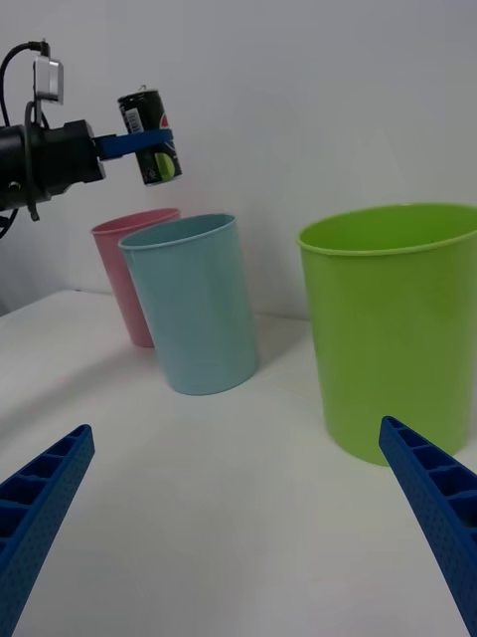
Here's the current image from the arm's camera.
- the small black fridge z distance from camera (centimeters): not in this picture
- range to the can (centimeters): 41.5
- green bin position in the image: x=397, y=323
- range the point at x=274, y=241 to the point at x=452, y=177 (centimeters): 26.8
